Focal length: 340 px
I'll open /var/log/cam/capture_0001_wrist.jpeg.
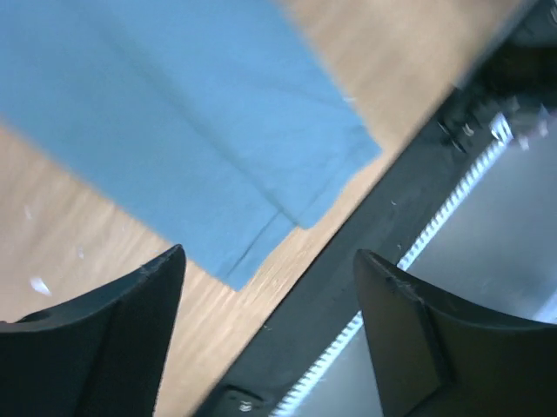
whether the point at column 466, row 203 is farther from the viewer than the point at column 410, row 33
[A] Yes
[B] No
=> A
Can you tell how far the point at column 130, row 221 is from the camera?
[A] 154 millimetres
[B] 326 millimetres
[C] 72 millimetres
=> B
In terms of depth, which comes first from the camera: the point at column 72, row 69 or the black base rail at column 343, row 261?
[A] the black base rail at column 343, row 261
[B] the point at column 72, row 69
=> B
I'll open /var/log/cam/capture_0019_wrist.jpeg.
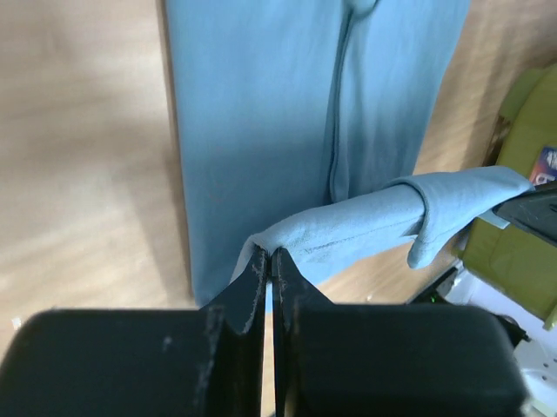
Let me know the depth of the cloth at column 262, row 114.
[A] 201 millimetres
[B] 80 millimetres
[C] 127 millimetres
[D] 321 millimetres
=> A
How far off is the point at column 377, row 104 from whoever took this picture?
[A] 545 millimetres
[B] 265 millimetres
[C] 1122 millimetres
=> B
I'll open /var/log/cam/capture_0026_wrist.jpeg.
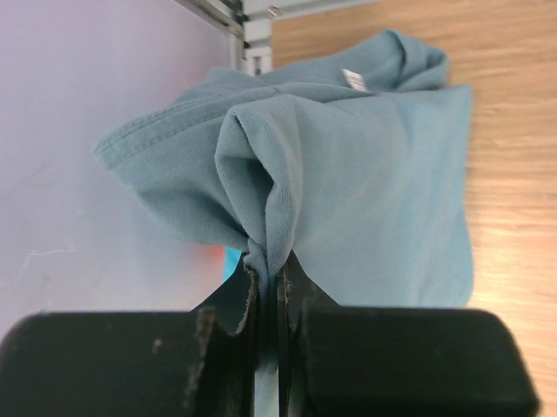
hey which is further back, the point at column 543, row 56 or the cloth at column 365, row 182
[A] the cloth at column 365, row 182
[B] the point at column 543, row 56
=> B
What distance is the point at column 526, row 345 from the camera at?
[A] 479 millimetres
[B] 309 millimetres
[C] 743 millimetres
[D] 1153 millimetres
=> B
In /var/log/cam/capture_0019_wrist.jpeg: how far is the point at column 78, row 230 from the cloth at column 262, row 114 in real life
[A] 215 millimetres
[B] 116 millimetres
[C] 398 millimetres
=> B
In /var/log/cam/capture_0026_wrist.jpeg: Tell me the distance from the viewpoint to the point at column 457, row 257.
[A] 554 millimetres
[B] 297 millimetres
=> B
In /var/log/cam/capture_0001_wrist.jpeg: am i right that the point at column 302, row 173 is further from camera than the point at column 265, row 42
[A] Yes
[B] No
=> A
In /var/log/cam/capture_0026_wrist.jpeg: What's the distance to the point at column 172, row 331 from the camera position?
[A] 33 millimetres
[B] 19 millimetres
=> A
